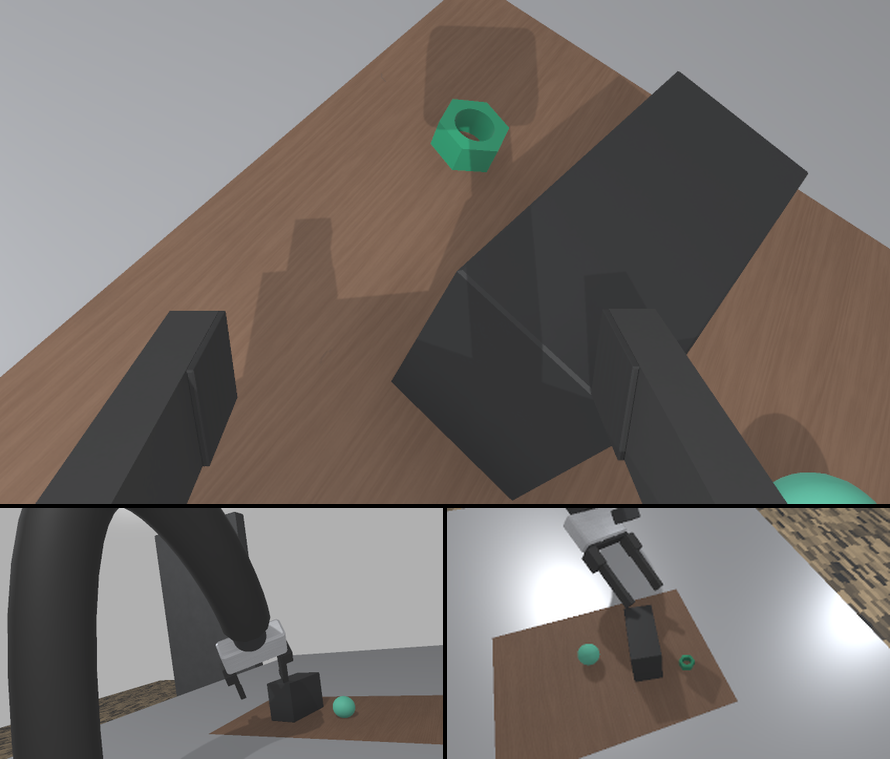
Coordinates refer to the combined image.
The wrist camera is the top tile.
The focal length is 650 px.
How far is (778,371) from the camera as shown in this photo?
0.254m

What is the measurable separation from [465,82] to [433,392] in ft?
0.502

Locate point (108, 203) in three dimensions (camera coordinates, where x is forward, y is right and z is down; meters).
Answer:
(0.213, -0.110, -0.016)

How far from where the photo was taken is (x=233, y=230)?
0.220m

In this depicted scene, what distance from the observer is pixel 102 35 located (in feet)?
0.811

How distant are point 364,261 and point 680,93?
11.8 centimetres

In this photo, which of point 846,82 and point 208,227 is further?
point 846,82

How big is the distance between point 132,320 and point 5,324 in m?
0.033

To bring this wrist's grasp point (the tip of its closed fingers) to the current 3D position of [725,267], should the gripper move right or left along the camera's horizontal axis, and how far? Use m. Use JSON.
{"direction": "right", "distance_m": 0.080}

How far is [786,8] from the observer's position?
0.406 m

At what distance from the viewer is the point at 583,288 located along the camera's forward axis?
6.08 inches

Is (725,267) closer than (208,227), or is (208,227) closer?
(725,267)

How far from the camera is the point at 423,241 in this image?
23.9 cm

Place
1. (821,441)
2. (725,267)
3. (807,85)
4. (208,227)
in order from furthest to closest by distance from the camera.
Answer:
(807,85)
(821,441)
(208,227)
(725,267)

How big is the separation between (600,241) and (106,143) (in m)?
0.171

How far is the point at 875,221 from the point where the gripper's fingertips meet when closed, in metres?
0.290

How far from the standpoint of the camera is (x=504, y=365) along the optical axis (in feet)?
0.514

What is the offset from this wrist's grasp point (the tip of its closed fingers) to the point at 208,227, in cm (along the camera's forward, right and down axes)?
(8.4, -7.3, -2.9)

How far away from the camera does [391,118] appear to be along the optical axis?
0.872ft

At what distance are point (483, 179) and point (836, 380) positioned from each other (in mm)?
162

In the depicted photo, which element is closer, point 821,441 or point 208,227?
point 208,227

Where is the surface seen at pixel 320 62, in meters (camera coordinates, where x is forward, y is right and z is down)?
(0.272, -0.052, -0.079)

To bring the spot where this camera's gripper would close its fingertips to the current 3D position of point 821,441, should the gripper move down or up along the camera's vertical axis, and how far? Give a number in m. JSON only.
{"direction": "down", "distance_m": 0.050}

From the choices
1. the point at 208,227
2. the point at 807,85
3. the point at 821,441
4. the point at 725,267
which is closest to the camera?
the point at 725,267

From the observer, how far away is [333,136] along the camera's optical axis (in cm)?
25.3

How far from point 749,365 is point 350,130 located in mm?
180

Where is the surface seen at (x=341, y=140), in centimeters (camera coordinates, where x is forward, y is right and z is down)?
(25.3, -4.0, -4.3)
